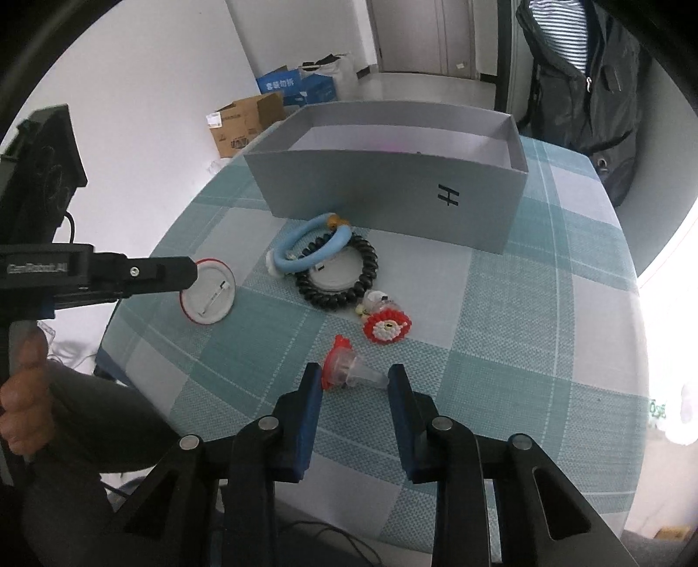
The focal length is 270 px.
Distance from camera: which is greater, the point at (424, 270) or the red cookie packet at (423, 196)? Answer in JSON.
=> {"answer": null}
If I'm looking through this camera, how far away is the grey box at (393, 192)? I need it in millimeters. Answer in JSON.
=> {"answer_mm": 146}
Where in the image can you see a red-and-white beaded charm? Answer in JSON.
=> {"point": [387, 328]}
Q: distance between the white disc at (330, 277) and the point at (362, 190)? I need it in millimeters. Answer in JSON.
=> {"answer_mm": 57}
